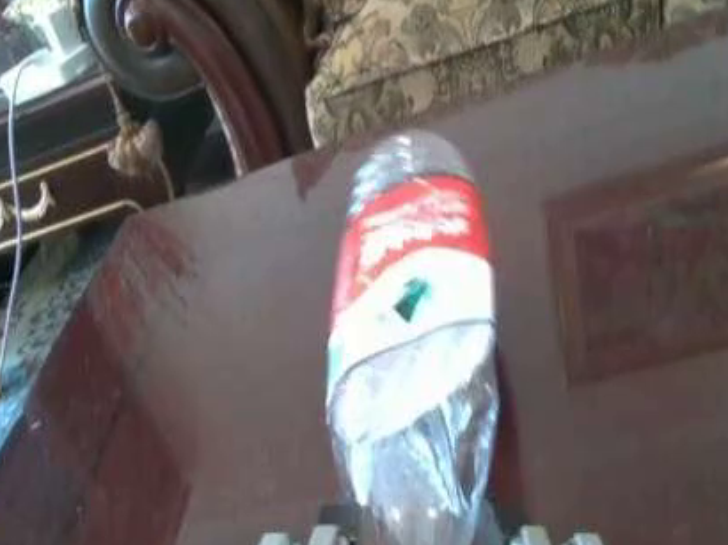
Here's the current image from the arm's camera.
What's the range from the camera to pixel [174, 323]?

Close to 42.8 cm.

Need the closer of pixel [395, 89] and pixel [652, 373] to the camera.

I'd say pixel [652, 373].

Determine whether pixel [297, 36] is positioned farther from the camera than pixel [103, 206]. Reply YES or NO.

NO

